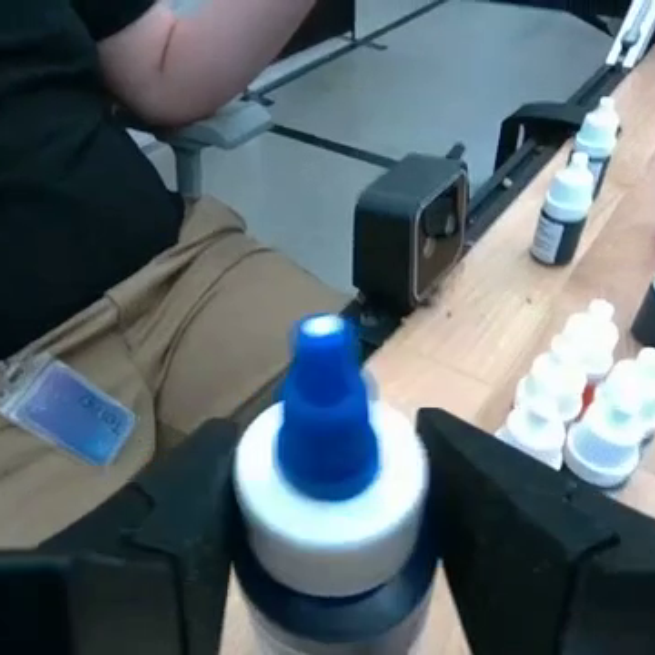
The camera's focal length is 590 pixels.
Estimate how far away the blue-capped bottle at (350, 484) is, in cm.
8.6
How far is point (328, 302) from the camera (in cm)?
57.2
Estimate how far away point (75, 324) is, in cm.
51.3
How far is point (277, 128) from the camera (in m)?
2.208
